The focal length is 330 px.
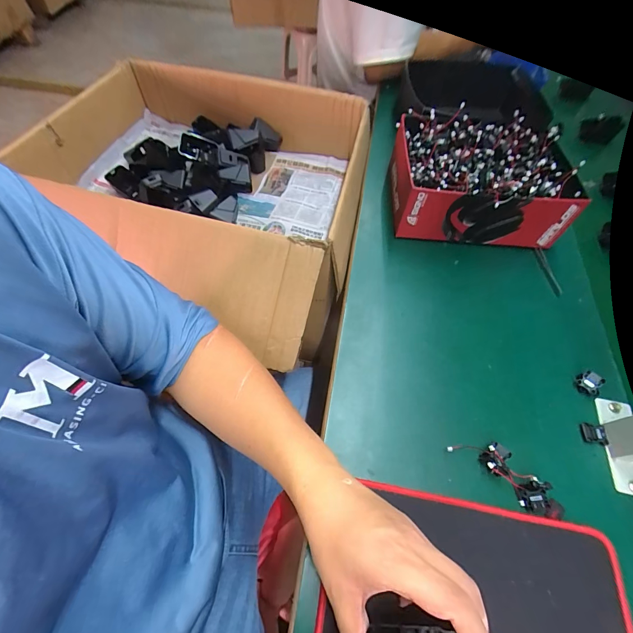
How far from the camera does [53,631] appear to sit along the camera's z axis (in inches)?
8.86

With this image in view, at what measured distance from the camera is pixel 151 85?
607 millimetres

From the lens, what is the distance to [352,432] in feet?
1.178

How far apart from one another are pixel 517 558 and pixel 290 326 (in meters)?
0.337

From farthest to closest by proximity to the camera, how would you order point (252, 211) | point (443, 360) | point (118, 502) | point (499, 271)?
point (252, 211), point (499, 271), point (443, 360), point (118, 502)

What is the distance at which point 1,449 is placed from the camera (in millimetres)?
182

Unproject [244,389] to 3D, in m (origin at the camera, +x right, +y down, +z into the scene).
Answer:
(-0.075, 0.076, 0.342)

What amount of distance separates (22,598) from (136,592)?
0.428ft

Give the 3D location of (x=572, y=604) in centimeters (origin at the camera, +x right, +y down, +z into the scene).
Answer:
(22.1, 24.9, 28.1)

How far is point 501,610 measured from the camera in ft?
0.933

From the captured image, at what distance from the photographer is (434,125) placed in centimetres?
47.8

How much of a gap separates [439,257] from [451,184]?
0.101 metres

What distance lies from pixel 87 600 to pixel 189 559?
10.7cm

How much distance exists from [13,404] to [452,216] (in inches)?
19.06

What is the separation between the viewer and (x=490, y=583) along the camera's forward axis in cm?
29.4

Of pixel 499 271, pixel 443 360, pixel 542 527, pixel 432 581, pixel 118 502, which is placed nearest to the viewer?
pixel 432 581

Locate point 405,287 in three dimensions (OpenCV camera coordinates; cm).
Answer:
(12.5, -4.1, 45.9)

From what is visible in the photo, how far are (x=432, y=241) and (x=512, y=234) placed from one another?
10.9cm

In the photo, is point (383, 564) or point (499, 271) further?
point (499, 271)

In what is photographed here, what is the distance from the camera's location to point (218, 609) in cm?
38.4

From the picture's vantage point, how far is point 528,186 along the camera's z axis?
455 millimetres

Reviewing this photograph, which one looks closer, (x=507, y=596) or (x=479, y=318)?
(x=507, y=596)

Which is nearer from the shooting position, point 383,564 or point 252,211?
point 383,564
